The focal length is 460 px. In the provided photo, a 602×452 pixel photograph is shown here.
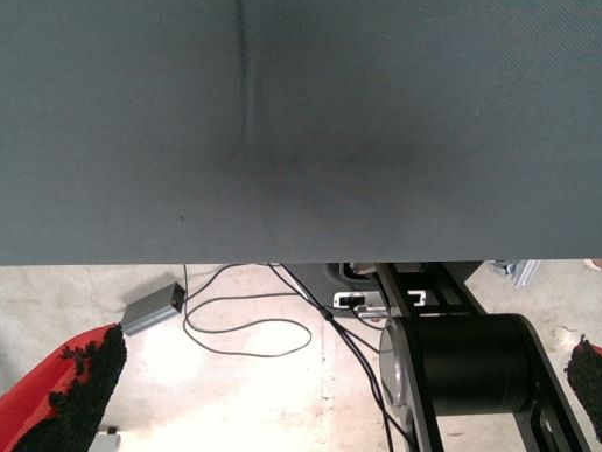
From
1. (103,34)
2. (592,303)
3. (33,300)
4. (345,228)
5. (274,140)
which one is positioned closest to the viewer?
(103,34)

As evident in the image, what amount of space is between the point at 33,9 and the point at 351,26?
117 millimetres

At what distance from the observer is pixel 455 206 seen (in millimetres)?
226

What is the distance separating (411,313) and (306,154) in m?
0.452

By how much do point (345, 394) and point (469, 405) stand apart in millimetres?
1449

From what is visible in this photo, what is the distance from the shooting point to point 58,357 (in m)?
0.079

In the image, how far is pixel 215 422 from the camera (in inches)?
77.90

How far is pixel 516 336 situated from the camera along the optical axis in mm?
541

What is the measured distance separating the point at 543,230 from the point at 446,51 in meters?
0.114

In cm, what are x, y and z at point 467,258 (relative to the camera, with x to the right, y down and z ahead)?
(9.1, 1.8, 24.7)

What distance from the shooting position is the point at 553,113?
199 mm

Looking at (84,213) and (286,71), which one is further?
(84,213)

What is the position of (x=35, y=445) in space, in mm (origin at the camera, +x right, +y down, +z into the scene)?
(-38, 32, 64)

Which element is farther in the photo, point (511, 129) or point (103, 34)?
point (511, 129)

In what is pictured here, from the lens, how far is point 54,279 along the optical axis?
1458 mm

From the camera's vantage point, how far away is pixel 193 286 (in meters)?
1.499

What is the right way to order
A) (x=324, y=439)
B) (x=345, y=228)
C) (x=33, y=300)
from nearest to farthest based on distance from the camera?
(x=345, y=228) → (x=33, y=300) → (x=324, y=439)

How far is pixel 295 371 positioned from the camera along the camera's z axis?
1780 mm

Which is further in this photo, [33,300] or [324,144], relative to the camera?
[33,300]

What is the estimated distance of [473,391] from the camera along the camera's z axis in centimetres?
51.8

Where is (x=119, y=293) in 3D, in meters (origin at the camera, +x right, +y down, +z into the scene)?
(-0.602, 0.225, 1.505)

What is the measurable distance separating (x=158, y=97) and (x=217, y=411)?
1967 mm

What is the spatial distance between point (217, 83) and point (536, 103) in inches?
5.33
